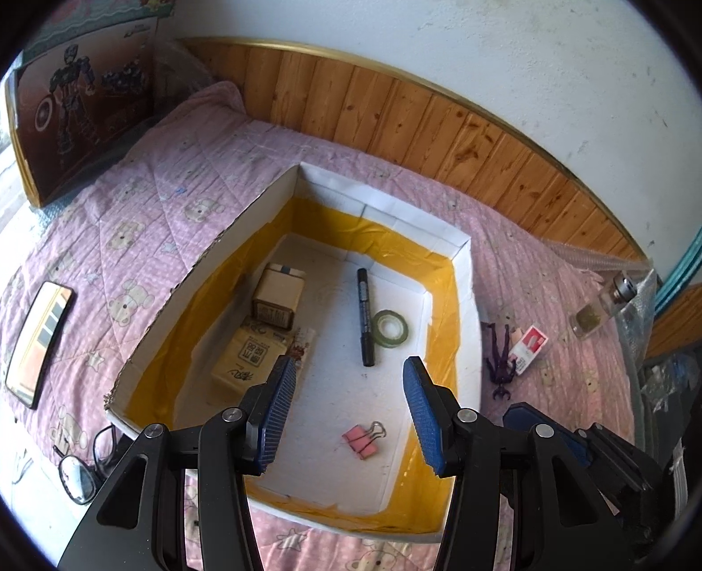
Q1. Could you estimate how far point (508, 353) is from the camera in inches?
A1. From where the picture was taken, point (508, 353) is about 13.7 inches away.

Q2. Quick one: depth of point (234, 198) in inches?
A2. The z-distance from the camera to point (234, 198) is 15.7 inches.

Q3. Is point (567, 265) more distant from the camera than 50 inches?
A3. no

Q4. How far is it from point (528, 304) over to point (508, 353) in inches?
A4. The distance separating point (528, 304) and point (508, 353) is roughly 6.7 inches.

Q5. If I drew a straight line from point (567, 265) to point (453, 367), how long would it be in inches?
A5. Straight-line distance, point (567, 265) to point (453, 367): 28.3 inches.

